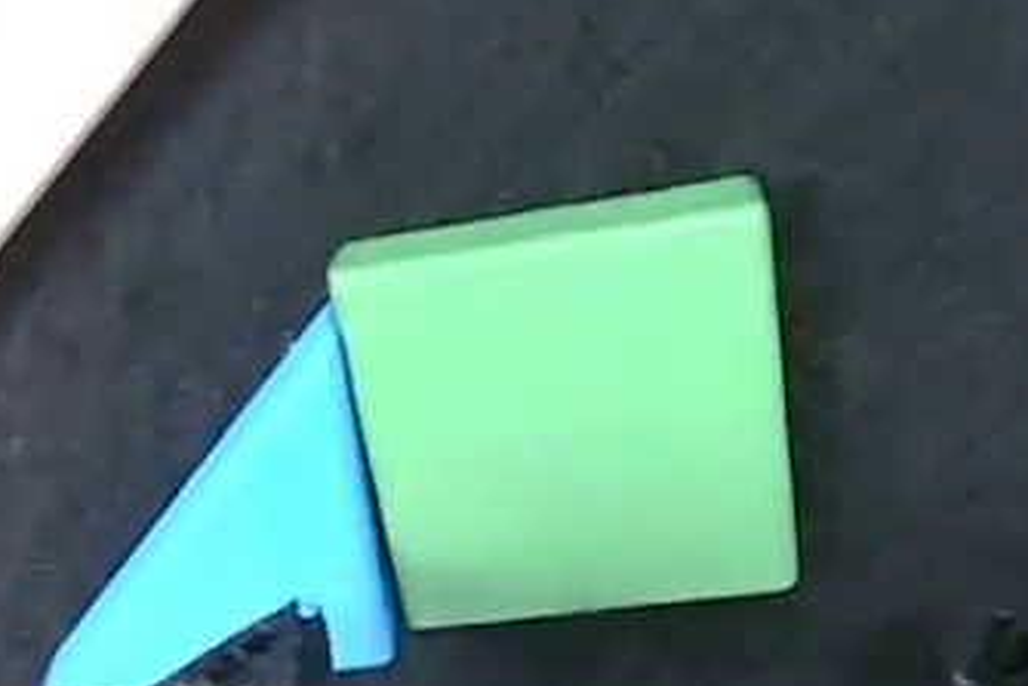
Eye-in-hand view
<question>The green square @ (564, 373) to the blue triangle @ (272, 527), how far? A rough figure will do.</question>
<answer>Close to 3cm.</answer>
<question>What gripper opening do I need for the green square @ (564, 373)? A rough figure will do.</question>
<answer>Approximately 4cm.</answer>
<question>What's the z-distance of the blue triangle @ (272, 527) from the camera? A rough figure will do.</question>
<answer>Maybe 13cm.</answer>
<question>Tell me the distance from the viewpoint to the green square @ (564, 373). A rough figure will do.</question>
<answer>The camera is 12cm from the green square @ (564, 373).</answer>
